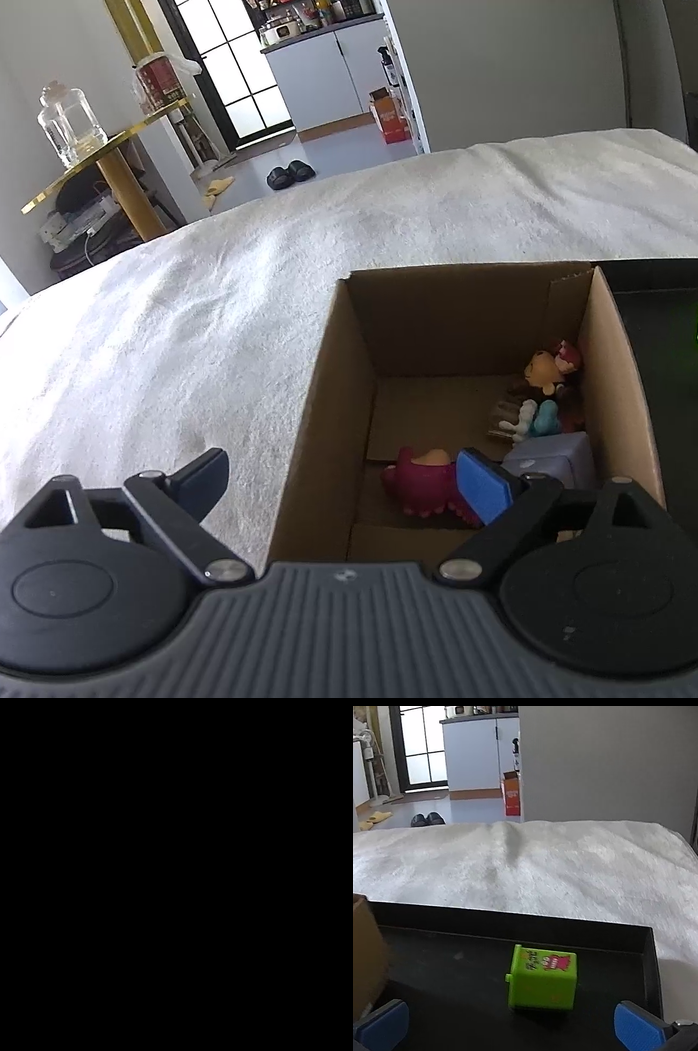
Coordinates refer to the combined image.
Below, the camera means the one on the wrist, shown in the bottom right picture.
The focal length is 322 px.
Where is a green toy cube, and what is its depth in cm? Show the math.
Pixel: (541, 977)
Edges: (536, 1010), (545, 949)
Apparent size = sqrt((545 - 536)^2 + (1010 - 949)^2) = 62 px
Actual size: about 4.4 cm
Depth = focal length * actual size / apparent size = 322 * 4.4 / 62 = 22.9 cm
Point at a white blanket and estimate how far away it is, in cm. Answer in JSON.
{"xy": [545, 870], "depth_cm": 45.6}
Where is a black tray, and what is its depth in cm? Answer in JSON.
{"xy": [459, 952], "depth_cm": 30.8}
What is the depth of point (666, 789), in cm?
129.2
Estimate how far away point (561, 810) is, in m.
1.43
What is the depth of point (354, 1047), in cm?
7.2
